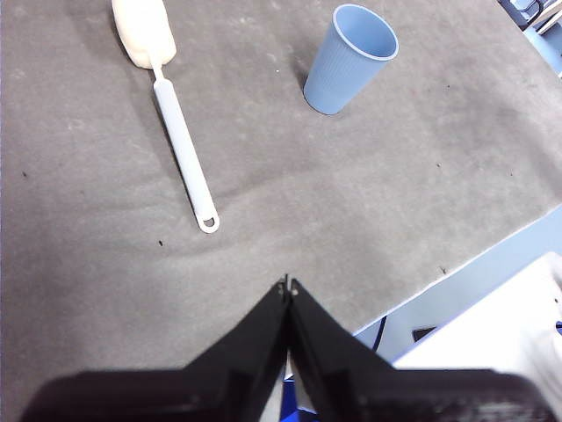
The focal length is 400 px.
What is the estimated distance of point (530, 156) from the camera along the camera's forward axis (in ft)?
2.187

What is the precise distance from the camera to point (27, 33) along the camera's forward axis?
1.305 feet

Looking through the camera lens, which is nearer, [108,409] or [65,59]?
[108,409]

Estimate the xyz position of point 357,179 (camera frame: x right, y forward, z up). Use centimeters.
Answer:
(8.5, 48.5, 3.9)

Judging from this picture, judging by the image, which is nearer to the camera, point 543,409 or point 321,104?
point 543,409

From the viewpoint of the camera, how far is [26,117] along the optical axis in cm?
35.7

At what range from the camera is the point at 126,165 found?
1.226 ft

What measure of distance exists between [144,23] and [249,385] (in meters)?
0.414

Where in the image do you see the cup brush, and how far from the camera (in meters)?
[176, 131], 0.391 meters

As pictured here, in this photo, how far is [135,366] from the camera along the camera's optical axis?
0.303m

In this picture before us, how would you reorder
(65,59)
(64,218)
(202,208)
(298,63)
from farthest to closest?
1. (298,63)
2. (65,59)
3. (202,208)
4. (64,218)

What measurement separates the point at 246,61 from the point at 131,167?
218mm

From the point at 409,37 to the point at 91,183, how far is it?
577 millimetres

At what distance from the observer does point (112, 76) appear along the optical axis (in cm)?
41.4

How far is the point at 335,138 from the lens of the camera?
0.503 m

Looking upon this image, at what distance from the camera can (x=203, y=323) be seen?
336 mm

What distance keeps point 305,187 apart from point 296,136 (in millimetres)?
71

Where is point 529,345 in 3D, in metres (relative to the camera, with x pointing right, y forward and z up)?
(0.293, 0.484, -0.162)
